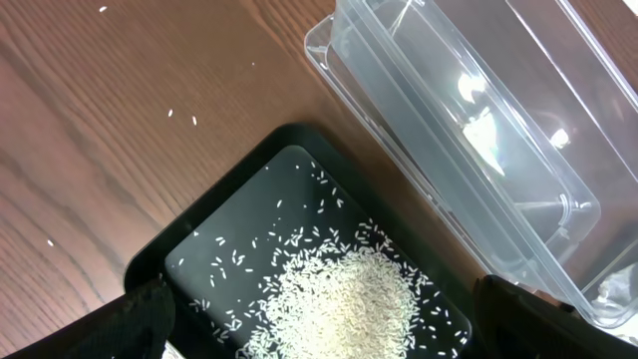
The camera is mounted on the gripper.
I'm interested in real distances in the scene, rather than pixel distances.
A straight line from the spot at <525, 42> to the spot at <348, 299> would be 0.33 m long.
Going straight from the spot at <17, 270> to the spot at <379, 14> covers 0.39 m.
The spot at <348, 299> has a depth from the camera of 0.29 m.
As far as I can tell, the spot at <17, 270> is 0.26 m from the camera.
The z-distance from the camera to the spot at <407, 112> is 0.25 m.
